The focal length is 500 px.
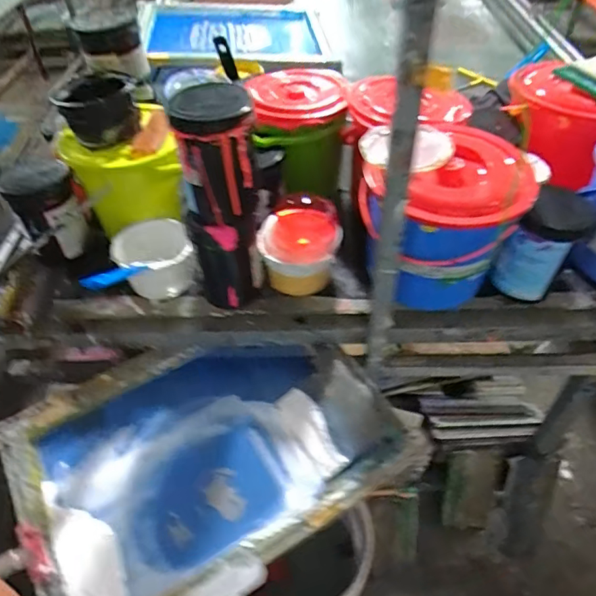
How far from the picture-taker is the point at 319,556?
1145mm

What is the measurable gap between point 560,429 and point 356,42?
1.72m

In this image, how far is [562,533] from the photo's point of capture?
4.233ft

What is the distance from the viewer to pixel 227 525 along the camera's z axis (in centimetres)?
71.8

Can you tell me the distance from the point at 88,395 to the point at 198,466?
229 millimetres

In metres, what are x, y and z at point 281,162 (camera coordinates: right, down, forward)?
(-0.028, -0.237, 0.873)

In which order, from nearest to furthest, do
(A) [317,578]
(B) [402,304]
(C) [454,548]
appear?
1. (B) [402,304]
2. (A) [317,578]
3. (C) [454,548]

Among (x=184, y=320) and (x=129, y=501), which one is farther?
(x=184, y=320)

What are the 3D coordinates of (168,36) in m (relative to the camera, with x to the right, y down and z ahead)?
(-0.374, -0.753, 1.441)

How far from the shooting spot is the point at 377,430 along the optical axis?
0.76m

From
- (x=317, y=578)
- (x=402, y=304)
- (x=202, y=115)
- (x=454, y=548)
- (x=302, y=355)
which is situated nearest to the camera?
(x=202, y=115)

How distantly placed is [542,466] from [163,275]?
94.3cm

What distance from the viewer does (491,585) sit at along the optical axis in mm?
1206

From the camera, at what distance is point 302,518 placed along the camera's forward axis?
697 millimetres

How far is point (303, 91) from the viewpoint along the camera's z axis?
90.9cm

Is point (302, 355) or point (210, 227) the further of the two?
point (302, 355)

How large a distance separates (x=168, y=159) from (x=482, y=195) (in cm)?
46.2

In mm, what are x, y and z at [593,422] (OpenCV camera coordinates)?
(865, 364, 1466)

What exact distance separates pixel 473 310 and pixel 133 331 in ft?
1.83

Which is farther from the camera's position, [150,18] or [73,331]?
[150,18]

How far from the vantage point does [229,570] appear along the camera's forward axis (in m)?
0.65

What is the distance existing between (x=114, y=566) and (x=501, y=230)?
0.68m

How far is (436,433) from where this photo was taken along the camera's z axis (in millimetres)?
1245
